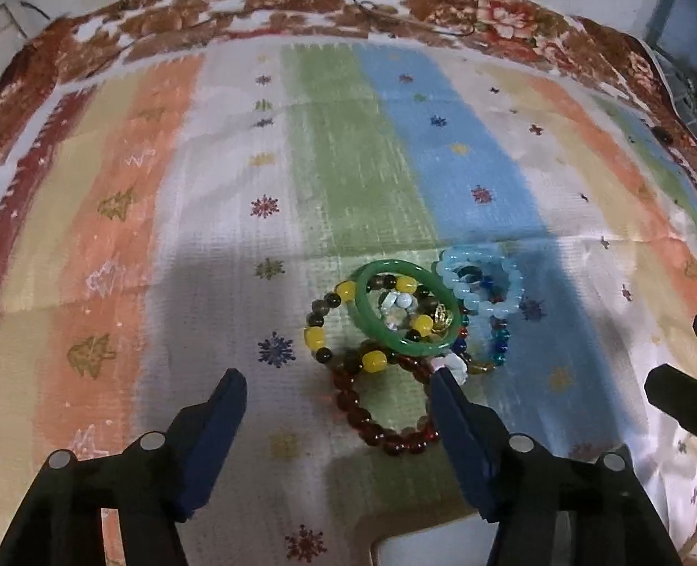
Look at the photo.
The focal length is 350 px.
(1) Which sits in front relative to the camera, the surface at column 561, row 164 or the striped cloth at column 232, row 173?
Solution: striped cloth at column 232, row 173
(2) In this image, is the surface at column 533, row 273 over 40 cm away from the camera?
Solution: No
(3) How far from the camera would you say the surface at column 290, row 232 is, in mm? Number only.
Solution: 248
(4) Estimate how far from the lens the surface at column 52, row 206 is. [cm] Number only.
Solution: 24.3
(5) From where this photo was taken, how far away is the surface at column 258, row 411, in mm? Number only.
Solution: 182
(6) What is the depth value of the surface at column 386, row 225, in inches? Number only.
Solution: 10.3
